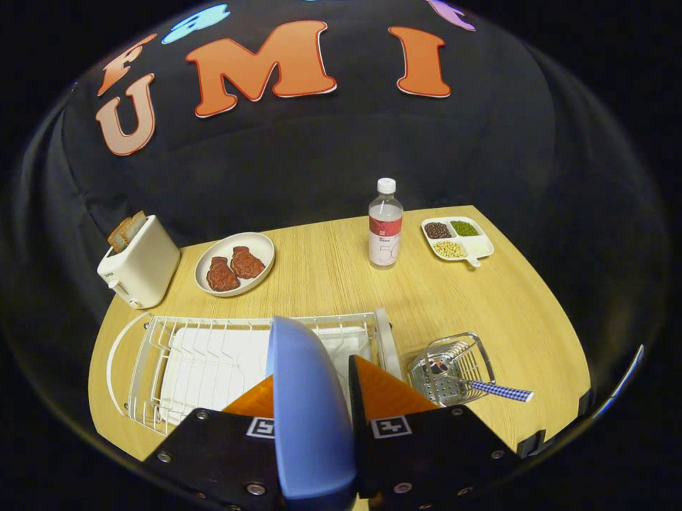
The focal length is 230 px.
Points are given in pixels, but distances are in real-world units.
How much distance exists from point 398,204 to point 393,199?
0.012 m

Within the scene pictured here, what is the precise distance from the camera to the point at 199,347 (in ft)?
1.013

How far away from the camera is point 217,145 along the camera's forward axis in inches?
18.59

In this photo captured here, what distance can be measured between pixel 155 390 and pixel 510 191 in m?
1.149

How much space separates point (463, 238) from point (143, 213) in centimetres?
74.9

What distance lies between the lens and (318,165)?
1.836 feet

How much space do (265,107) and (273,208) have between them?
1.083 feet

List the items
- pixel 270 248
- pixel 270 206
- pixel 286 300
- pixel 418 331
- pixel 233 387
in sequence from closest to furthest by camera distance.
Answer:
pixel 233 387, pixel 418 331, pixel 286 300, pixel 270 248, pixel 270 206

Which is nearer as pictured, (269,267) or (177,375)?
(177,375)

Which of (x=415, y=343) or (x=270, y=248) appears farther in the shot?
(x=270, y=248)

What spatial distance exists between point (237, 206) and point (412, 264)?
0.506 m

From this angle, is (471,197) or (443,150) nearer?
(443,150)

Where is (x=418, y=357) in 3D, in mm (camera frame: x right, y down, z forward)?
(104, 151, 265)

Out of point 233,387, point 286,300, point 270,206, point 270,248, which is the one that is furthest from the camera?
point 270,206

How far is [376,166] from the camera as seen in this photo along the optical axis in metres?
0.575

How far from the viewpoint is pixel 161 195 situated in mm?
539

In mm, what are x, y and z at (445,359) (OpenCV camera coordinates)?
(145, 160, 265)

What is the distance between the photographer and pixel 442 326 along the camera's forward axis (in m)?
0.336

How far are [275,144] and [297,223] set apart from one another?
10.85 inches

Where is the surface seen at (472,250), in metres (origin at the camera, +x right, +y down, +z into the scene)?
(0.280, -0.016, 0.441)

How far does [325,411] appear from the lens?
0.073 m

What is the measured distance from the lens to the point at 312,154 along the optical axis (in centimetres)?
53.4

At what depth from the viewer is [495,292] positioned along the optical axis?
370 millimetres
